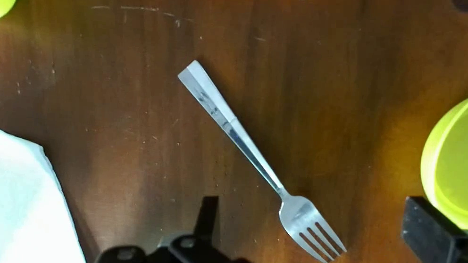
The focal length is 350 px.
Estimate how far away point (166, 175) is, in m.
0.27
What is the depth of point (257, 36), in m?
0.25
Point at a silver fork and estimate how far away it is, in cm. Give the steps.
Pixel: (300, 216)
Opposite edges: (186, 68), (332, 260)
Apparent size = √((332 - 186)² + (260 - 68)²) = 241 px
Real size ≈ 18.5 cm
Depth = focal length × real size / apparent size = 350 × 18.5 / 241 = 26.9 cm
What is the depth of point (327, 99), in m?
0.25
